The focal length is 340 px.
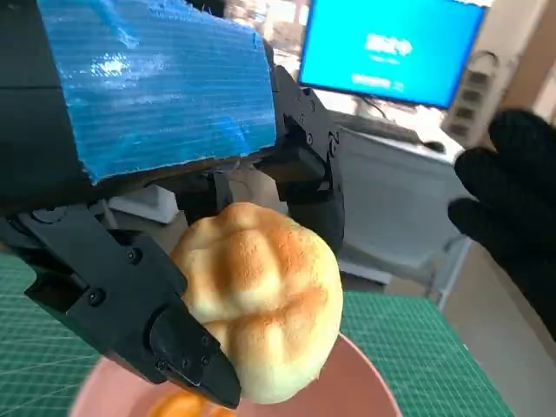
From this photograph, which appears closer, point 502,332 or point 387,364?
point 387,364

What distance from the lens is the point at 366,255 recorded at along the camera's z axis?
38.37 inches

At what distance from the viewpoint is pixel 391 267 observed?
3.136ft

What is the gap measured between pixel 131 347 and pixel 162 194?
1.552 metres

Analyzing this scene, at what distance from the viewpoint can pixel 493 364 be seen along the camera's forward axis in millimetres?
1239

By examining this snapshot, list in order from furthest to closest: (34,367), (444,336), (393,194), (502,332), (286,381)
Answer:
1. (502,332)
2. (393,194)
3. (444,336)
4. (34,367)
5. (286,381)

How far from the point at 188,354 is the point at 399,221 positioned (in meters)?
0.880

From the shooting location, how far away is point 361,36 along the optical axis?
3.074 ft

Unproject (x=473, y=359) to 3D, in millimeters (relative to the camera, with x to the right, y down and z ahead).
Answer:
(230, 174, 395)

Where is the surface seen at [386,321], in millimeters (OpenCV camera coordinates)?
(137, 139, 424)

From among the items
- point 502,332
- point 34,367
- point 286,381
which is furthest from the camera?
point 502,332

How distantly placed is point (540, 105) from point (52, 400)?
371.2 cm

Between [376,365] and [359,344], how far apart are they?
0.095ft

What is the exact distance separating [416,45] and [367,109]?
0.740 ft

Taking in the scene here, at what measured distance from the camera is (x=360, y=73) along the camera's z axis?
0.983 meters

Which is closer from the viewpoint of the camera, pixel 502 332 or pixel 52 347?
pixel 52 347

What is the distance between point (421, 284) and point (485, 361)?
0.590 meters

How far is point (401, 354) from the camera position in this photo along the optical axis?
1.247ft

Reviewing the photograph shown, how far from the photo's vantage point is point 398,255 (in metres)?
0.934

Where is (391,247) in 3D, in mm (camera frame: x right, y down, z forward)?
(314, 100, 932)

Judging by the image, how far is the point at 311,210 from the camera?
14.4 centimetres

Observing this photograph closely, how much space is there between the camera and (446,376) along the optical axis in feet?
1.193

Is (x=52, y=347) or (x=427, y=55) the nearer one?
(x=52, y=347)
